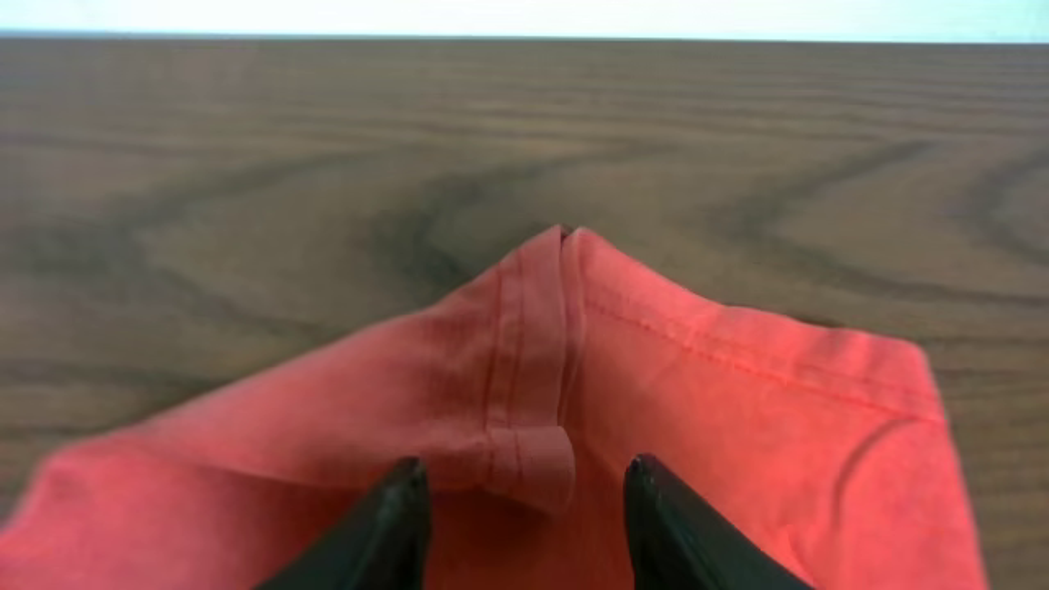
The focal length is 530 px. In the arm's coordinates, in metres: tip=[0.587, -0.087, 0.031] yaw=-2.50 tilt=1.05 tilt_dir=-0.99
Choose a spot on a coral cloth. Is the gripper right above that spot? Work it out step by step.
Coral cloth: pixel (569, 367)
Going straight down, the gripper lands at: (509, 516)
Offset right in the picture ≈ 0.014 m
Offset up in the picture ≈ 0.036 m
Picture right, in the arm's axes = (cos(yaw), sin(yaw)) = (cos(-2.50), sin(-2.50)) = (-0.801, -0.598)
Picture up, in the arm's axes = (-sin(yaw), cos(yaw)) = (0.598, -0.801)
Move = offset right × picture right + offset up × picture up = 0.014 × (-0.801, -0.598) + 0.036 × (0.598, -0.801) = (0.010, -0.037) m
Goal = tip + move = (0.587, -0.087) + (0.010, -0.037) = (0.597, -0.124) m
Length of the move = √(0.010² + (-0.037)²) = 0.038 m
Lined up (within 0.02 m)? 0.038 ≥ 0.02, so no
